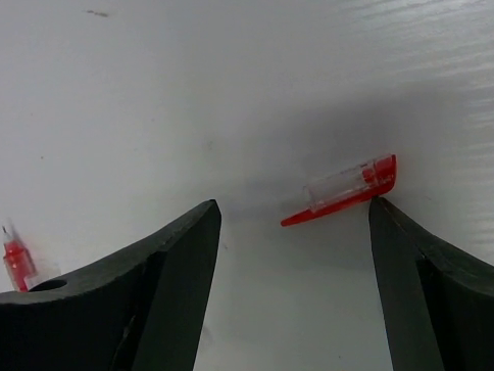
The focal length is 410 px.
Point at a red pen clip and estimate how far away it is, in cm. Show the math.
Location: (334, 193)
Edges: (332, 175), (345, 208)
Apparent span = √((345 − 332)² + (208 − 175)²) = 35 px
True span ≈ 1.3 cm
Distance from the camera = focal length × true span / apparent span = 410 × 1.3 / 35 = 15.2 cm
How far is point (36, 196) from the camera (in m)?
0.189
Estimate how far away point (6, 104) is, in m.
0.181
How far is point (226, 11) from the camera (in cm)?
14.8
